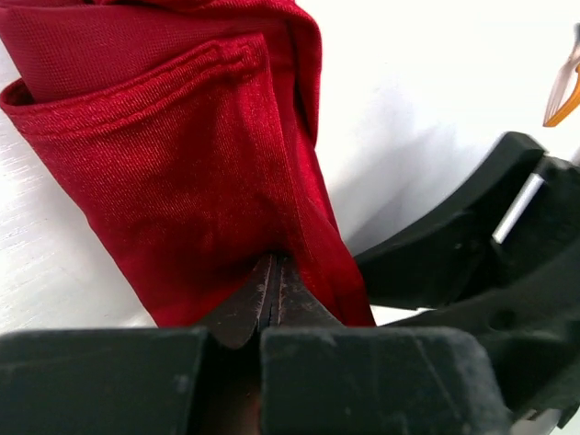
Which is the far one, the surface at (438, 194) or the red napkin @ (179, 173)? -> The surface at (438, 194)
